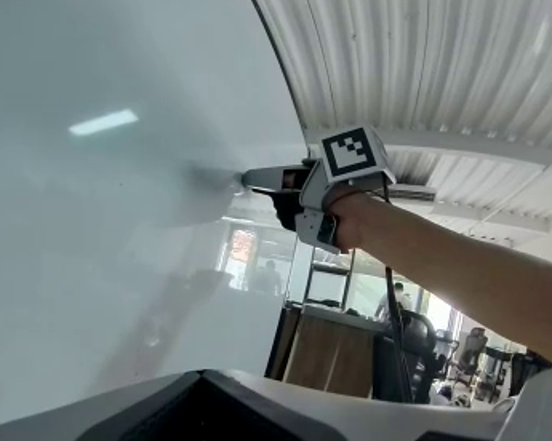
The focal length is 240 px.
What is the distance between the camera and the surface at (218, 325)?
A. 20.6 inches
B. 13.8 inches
B

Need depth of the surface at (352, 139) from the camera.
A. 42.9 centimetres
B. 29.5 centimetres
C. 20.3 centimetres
B

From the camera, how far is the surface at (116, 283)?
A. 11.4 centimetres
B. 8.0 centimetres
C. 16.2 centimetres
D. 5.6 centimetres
C

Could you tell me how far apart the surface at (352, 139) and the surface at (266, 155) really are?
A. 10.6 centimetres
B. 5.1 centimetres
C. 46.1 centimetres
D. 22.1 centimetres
D

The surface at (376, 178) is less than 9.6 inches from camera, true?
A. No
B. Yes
A

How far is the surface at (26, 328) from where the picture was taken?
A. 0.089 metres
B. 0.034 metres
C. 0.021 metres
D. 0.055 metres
A

